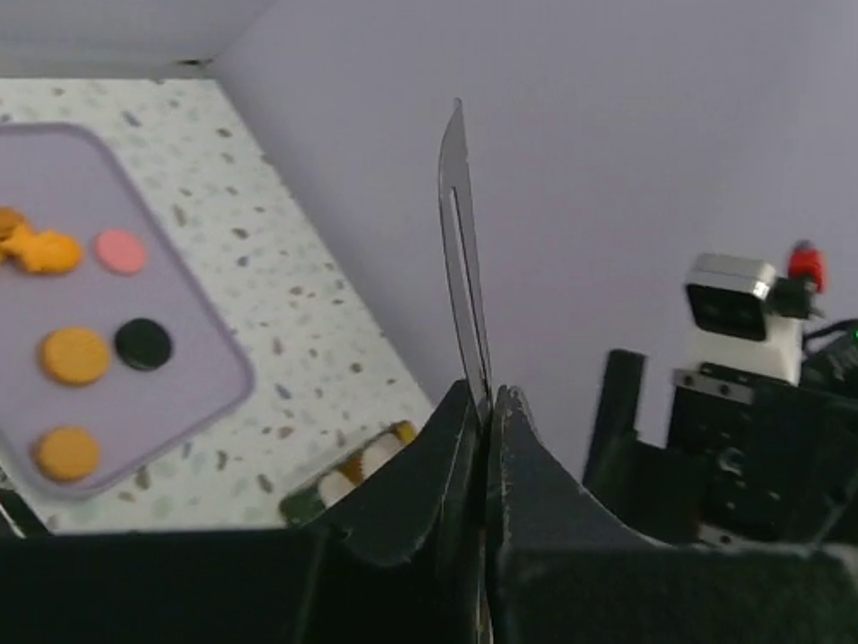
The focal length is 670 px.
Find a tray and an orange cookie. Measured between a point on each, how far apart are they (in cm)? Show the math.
Tray: at (52, 172), depth ≈ 58.4 cm
Orange cookie: at (65, 454), depth ≈ 46.5 cm
Difference in the image plane ≈ 23.8 cm
Depth difference = 58.4 - 46.5 = 11.9 cm
Distance = sqrt(difference in the image plane^2 + depth difference^2) = sqrt(23.8^2 + 11.9^2) = 26.6 cm
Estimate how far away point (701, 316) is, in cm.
35.8
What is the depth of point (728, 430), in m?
0.35
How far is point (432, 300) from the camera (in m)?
0.89
